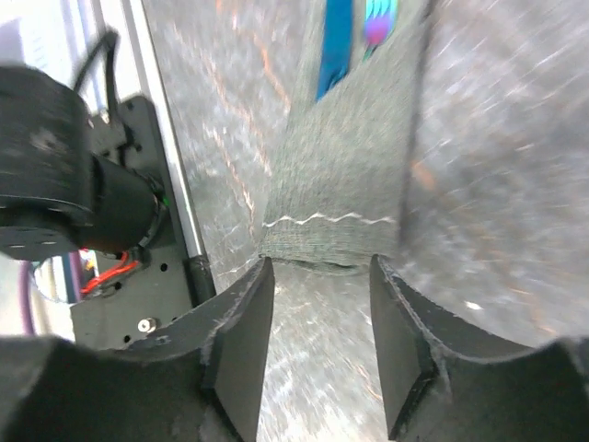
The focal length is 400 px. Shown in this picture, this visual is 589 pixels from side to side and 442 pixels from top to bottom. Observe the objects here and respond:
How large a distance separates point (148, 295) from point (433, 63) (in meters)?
0.262

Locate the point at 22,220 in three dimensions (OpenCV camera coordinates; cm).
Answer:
(-12.6, 0.0, 19.4)

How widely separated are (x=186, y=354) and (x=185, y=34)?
1.134 feet

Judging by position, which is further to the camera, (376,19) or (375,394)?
(376,19)

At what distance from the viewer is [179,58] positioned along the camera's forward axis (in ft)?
1.130

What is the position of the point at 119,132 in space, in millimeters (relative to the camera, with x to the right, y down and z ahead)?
(-139, -71, 329)

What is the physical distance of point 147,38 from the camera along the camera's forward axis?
35.9 cm

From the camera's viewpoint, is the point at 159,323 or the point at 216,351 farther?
the point at 159,323

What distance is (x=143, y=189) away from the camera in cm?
28.6

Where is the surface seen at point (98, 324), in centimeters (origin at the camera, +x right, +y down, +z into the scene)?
(-14.3, 7.6, 30.3)

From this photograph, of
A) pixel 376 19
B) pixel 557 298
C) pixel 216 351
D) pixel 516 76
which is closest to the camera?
pixel 216 351

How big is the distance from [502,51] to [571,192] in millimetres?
107

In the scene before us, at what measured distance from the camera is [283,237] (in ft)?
0.846

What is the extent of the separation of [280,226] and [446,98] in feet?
0.474

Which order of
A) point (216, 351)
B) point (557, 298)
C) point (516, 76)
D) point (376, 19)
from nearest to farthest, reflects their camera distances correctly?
point (216, 351) → point (557, 298) → point (516, 76) → point (376, 19)

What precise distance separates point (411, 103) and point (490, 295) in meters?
0.136

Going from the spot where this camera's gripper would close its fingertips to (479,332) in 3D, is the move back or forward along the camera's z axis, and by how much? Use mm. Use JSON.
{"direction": "back", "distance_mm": 63}

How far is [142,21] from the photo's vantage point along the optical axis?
0.365 m

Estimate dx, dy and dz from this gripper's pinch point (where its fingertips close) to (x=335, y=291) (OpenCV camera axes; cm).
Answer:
(1.7, 3.0, 11.4)

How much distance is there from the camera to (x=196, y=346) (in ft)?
0.234

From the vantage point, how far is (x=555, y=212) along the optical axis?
23.1 centimetres

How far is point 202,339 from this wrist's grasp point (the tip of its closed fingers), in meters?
0.078

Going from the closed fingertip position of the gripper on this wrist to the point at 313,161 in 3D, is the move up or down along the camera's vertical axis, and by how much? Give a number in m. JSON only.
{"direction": "up", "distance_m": 0.056}

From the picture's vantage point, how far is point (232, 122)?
31.5 cm

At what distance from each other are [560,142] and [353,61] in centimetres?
14.5

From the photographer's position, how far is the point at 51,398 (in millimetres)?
32
